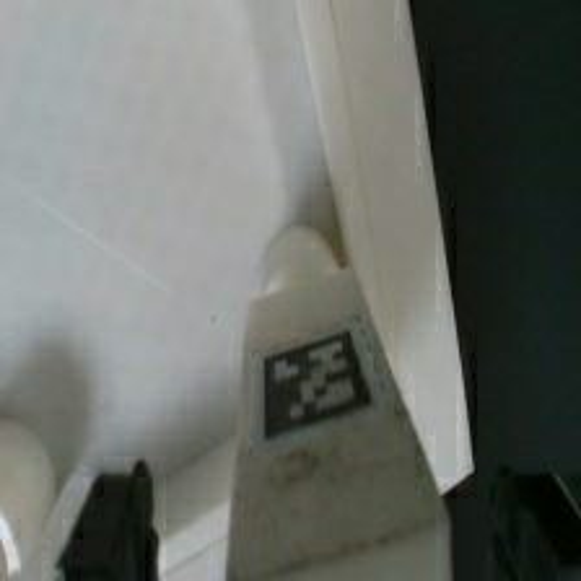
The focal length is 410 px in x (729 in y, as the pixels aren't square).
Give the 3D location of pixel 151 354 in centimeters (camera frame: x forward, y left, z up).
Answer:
(14.8, 5.1, -1.4)

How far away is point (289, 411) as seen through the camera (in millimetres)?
80

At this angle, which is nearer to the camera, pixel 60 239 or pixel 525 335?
pixel 60 239

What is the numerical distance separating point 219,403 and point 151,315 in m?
0.03

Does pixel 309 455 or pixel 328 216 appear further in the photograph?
pixel 328 216

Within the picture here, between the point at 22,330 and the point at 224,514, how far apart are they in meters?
0.08

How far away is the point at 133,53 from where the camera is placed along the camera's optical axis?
131mm

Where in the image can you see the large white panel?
(130,156)

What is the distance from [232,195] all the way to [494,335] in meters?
0.11

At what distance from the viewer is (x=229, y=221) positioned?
0.14 metres

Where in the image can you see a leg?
(317, 377)

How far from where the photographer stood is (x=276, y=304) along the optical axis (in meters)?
0.11

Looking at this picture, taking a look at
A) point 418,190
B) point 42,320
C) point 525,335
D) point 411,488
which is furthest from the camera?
point 525,335

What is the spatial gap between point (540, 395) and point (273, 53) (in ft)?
0.44

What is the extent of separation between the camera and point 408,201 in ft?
0.40

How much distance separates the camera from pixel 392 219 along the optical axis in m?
0.12

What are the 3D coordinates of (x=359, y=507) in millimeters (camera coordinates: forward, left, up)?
(64, -10, -19)

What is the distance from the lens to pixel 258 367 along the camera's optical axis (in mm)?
92

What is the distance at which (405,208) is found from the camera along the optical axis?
12.2 cm
